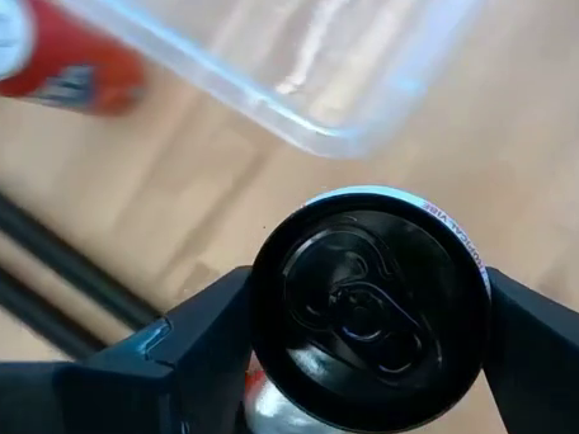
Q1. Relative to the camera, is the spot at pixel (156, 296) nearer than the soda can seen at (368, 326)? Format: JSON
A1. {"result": false}

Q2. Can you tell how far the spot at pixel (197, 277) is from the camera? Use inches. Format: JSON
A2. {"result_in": 13.9}

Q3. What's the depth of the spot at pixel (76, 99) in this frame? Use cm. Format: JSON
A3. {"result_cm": 28.2}

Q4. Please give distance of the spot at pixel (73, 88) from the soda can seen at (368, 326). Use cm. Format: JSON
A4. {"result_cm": 25.8}

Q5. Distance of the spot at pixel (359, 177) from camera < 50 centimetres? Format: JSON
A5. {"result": true}

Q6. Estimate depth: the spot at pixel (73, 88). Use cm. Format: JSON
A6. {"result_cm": 26.8}

